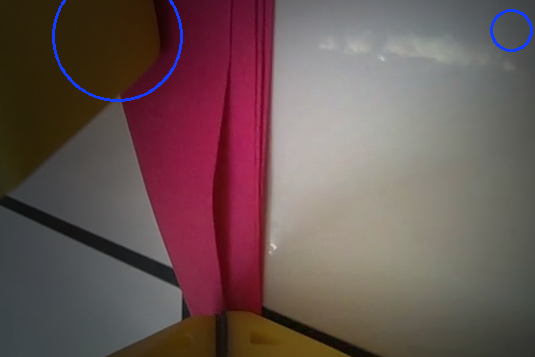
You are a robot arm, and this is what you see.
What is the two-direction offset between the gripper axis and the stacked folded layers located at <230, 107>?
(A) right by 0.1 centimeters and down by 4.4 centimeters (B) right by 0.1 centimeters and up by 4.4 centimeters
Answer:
(B)
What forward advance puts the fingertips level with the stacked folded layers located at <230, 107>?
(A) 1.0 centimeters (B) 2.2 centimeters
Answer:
(A)
